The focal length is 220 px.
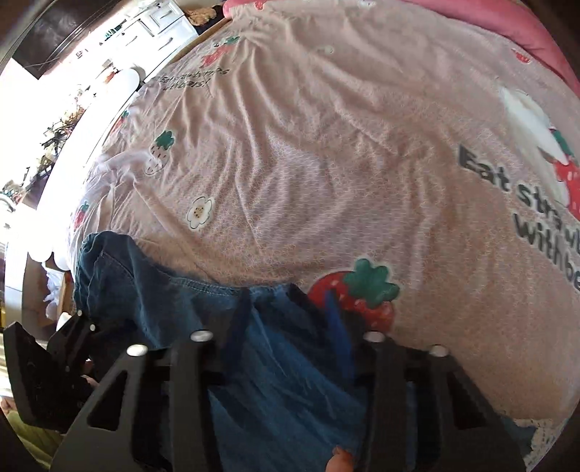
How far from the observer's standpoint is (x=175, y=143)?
0.808 ft

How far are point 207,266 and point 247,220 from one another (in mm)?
49

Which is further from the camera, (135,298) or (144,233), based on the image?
(144,233)

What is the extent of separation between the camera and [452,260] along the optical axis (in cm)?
11.2

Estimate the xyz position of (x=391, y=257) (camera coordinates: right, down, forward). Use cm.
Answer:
(6.5, 1.2, 12.8)

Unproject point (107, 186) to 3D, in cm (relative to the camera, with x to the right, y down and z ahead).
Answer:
(-33.3, -9.8, 30.2)

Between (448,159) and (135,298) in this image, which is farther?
(135,298)

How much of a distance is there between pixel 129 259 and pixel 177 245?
2.02 inches

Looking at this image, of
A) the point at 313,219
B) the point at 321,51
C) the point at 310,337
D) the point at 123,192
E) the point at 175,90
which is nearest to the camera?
the point at 310,337

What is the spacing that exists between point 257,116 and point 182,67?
1.279ft

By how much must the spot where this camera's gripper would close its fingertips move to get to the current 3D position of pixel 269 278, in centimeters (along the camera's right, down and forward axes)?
(-1.4, -0.9, 2.6)

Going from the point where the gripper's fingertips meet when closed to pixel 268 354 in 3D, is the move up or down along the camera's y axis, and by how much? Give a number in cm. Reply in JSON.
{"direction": "down", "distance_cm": 2.8}

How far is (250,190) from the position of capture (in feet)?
0.59

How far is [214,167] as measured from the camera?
0.21 meters

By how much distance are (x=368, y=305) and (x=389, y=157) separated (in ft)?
0.35

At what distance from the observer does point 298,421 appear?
0.308ft

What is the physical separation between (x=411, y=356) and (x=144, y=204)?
0.30 metres

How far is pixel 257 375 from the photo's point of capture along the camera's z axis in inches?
4.37

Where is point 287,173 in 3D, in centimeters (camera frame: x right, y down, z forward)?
(0.0, -5.3, 17.2)

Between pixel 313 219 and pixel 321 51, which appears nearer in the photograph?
pixel 313 219

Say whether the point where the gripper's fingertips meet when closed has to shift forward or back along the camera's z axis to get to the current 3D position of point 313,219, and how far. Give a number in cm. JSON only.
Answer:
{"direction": "forward", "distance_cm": 2.5}

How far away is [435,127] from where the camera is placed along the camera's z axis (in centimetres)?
13.6

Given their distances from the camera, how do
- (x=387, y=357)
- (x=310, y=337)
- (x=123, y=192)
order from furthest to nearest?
(x=123, y=192)
(x=310, y=337)
(x=387, y=357)

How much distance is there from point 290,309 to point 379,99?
188mm

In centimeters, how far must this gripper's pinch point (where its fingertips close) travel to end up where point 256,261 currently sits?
4.6

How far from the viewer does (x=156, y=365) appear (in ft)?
0.21

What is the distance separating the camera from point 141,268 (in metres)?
0.16
